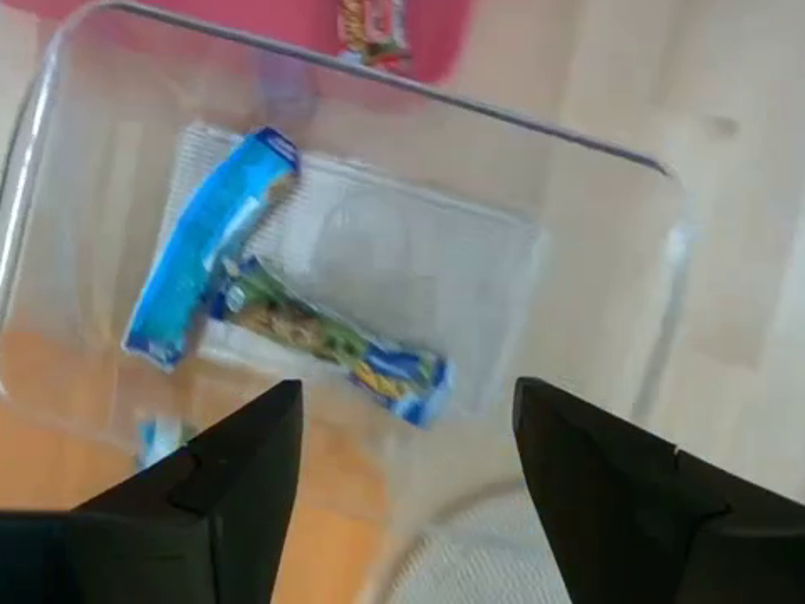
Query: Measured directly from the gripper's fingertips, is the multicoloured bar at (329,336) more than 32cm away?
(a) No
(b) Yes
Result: (a)
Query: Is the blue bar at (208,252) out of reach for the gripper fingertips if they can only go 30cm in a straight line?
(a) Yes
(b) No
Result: (b)
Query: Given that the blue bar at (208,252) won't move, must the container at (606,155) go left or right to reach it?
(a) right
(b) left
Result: (b)
